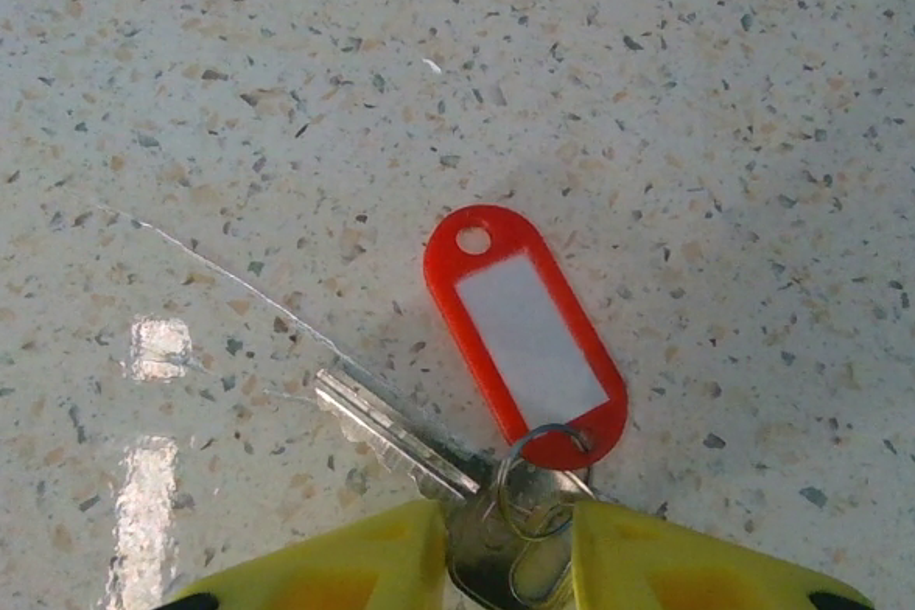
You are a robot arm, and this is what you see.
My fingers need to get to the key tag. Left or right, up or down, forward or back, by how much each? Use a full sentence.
Reaching the key tag means the fingers travel 5 millimetres to the right, 18 millimetres up and 21 millimetres forward.
